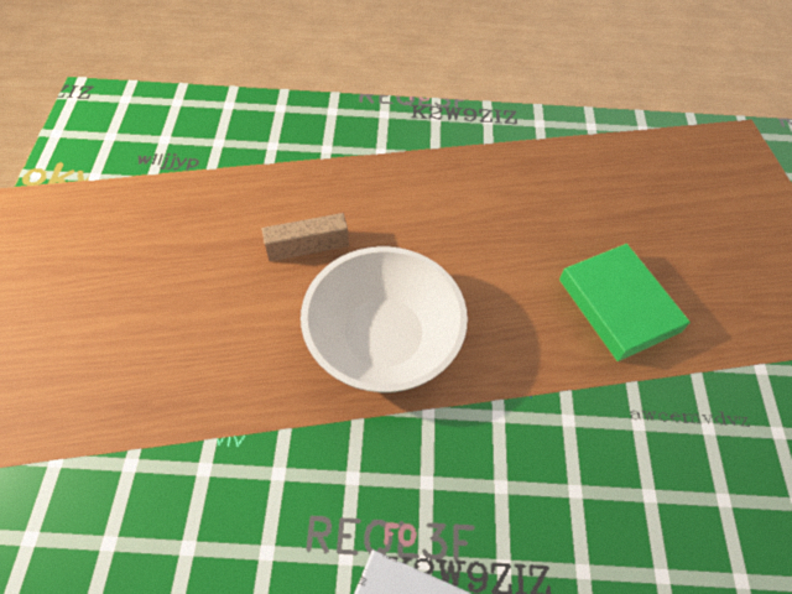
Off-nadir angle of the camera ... 32°
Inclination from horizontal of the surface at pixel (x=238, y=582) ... 0°
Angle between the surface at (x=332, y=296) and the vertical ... 46°
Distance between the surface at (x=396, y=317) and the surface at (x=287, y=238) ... 10 centimetres
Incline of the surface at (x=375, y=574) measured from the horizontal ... 0°
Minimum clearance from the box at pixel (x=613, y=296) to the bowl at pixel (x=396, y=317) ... 9 centimetres
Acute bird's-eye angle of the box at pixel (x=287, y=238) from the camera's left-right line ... 15°
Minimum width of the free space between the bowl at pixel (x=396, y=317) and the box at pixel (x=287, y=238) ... 3 centimetres
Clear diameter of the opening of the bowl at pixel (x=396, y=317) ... 11 centimetres
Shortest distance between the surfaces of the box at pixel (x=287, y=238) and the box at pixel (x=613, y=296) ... 17 centimetres
